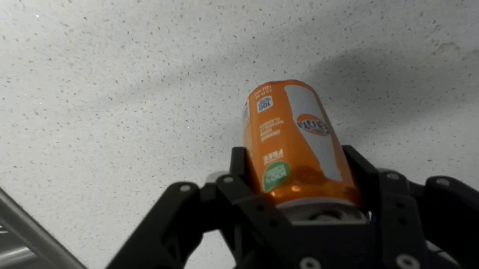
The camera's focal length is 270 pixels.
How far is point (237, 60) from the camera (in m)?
0.268
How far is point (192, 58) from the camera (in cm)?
26.5
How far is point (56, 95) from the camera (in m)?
0.276
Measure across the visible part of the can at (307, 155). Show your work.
Real size ≈ 5.0 cm
Endpoints: (251, 178), (339, 143)
Size in pixels = √((339 - 251)² + (178 - 143)²) = 95 px
